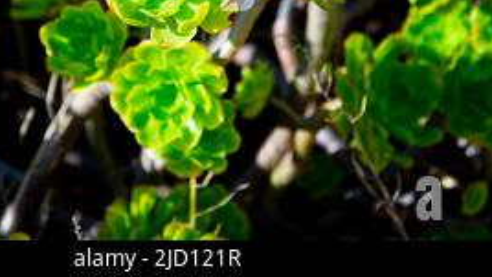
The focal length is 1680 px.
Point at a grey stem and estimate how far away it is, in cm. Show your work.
Pixel: (52, 155)
Edges: (2, 233), (96, 83)
Span in pixels = sqrt((96 - 2)^2 + (233 - 83)^2) = 177 px
Actual span ≈ 14.1 cm
Distance = focal length * actual span / span in pixels = 1680 * 14.1 / 177 = 133.8 cm
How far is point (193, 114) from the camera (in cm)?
120.0
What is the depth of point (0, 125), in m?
1.633
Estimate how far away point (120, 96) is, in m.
1.211
